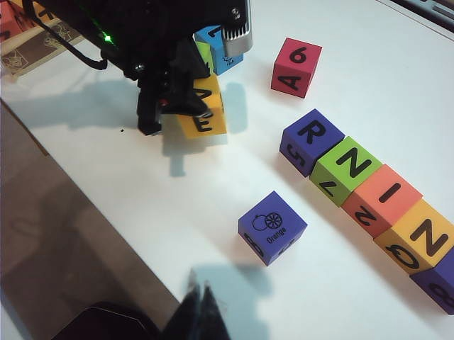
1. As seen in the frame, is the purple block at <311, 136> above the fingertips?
yes
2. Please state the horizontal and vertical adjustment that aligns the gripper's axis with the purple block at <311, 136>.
right by 9.6 centimetres, then down by 8.1 centimetres
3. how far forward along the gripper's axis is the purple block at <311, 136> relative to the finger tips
27.8 centimetres
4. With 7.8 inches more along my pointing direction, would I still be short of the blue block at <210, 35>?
yes
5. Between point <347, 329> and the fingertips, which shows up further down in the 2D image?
point <347, 329>
